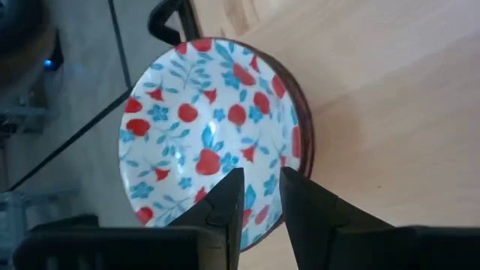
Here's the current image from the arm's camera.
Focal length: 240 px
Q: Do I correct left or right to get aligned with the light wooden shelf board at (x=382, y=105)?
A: Right.
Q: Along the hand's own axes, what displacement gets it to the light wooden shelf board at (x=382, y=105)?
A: Right 81 millimeters, up 22 millimeters, forward 57 millimeters.
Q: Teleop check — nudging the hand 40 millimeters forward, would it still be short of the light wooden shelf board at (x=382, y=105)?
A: Yes.
